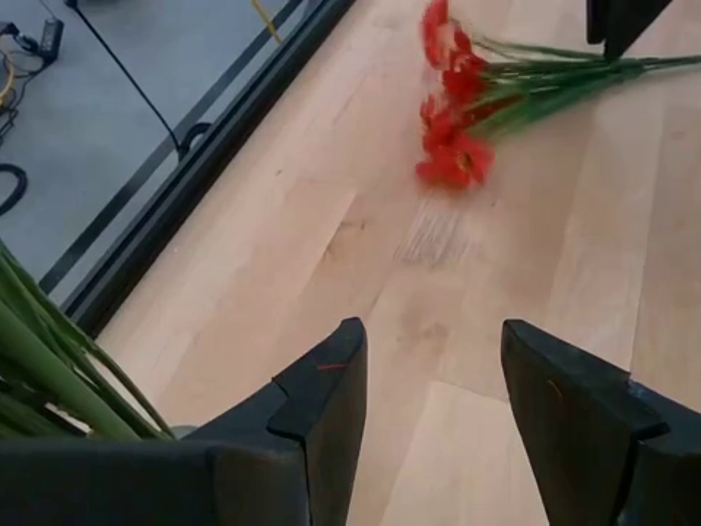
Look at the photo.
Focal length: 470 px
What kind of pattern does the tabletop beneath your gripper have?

Wood grain planks

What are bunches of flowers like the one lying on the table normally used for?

Decoration

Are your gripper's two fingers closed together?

No, they're apart

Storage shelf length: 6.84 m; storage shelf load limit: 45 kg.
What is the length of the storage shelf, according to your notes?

6.84 m

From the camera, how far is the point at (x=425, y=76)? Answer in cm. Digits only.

39.9

